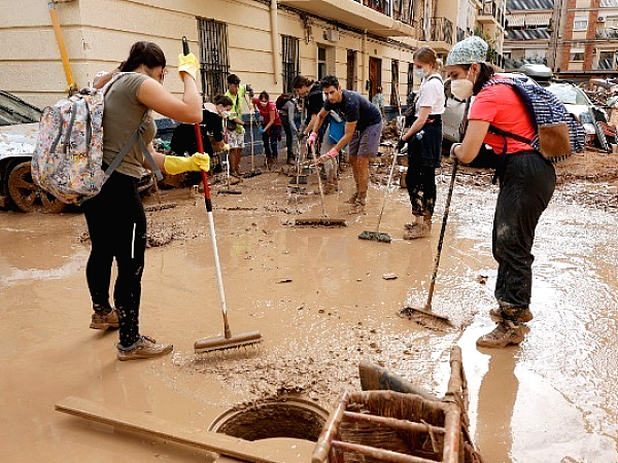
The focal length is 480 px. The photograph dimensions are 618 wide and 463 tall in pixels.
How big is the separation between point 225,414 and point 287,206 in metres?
4.62

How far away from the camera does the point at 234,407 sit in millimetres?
2563

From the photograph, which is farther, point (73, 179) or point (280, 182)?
point (280, 182)

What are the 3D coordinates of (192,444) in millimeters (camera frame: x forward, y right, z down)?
(2220, -521, 961)

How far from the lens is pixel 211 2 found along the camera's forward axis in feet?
31.1

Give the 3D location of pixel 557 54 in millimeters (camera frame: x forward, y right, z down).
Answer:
(46890, 25170, -18000)

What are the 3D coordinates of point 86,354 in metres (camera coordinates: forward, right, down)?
(3.14, -1.39, 0.77)

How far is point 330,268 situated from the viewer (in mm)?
4511

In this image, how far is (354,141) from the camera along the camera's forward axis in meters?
6.25

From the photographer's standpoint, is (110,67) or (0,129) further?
(110,67)

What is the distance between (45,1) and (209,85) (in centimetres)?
308

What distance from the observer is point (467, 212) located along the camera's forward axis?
651 cm

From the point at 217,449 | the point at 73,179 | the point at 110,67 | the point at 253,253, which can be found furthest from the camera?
the point at 110,67

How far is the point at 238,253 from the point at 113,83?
255 centimetres

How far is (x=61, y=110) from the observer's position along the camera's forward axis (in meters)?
2.67

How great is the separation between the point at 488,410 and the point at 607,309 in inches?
67.4

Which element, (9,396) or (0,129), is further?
(0,129)

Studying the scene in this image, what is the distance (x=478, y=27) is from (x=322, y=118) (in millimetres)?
31292

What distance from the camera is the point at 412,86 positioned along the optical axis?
2237cm

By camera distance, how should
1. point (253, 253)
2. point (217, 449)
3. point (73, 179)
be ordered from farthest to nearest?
point (253, 253), point (73, 179), point (217, 449)

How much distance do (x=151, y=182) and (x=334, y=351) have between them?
501 cm

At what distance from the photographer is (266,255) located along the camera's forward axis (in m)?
4.89

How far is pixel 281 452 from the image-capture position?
2176 millimetres
